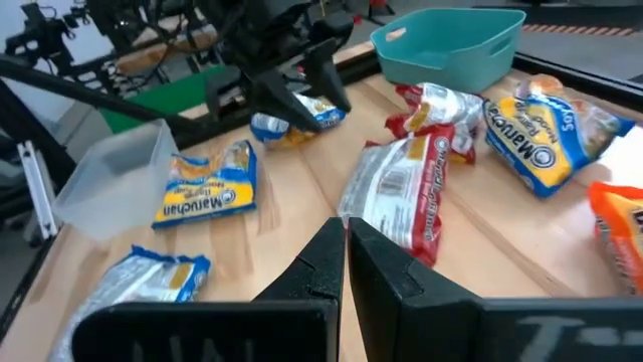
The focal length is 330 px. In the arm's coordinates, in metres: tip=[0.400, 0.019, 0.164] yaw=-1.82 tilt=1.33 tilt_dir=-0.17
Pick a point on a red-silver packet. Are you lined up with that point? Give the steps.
Red-silver packet: pixel (397, 196)
Where the gripper would land if it went straight down: below the picture
Error right in the picture ≈ 0.026 m
Error up in the picture ≈ 0.161 m
Picture right, in the arm's axes = (cos(yaw), sin(yaw)) = (cos(-1.82), sin(-1.82)) = (-0.247, -0.969)
Picture up, in the arm's axes = (-sin(yaw), cos(yaw)) = (0.969, -0.247)
Move = error right · picture right + error up · picture up = 0.026 · (-0.247, -0.969) + 0.161 · (0.969, -0.247) = (0.150, -0.065) m
New position = tip + move = (0.400, 0.019) + (0.150, -0.065) = (0.550, -0.046) m
Length of the move = √(0.150² + (-0.065)²) = 0.163 m
Lined up (within 0.02 m)? 0.163 ≥ 0.02, so no
